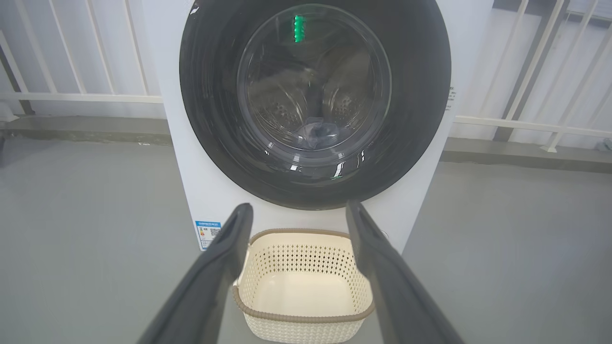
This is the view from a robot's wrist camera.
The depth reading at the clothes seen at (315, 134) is 512 millimetres.
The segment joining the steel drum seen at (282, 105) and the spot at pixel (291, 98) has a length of 25 millimetres.
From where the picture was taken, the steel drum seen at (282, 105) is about 495 millimetres away.
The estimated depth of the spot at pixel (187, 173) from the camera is 501 millimetres.
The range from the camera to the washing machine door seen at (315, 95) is 484 millimetres.
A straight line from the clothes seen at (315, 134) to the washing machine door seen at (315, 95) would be 81 millimetres long.
